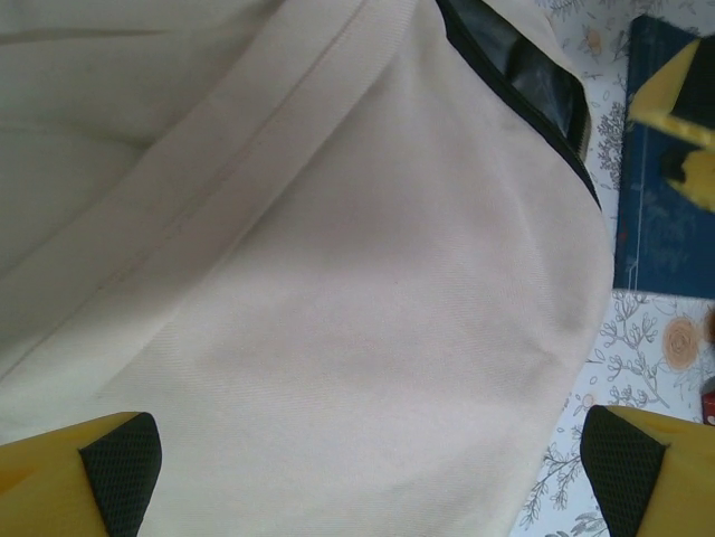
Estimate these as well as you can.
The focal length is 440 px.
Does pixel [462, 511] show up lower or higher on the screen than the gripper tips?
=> Pixel [462, 511] is lower in the 2D image.
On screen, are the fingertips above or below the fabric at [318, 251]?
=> In the shot, the fingertips are below the fabric at [318, 251].
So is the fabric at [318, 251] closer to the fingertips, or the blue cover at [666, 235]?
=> Pretty sure it's the fabric.
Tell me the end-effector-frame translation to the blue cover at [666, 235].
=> Go 20.4 cm to the right, 3.5 cm down and 20.5 cm forward.
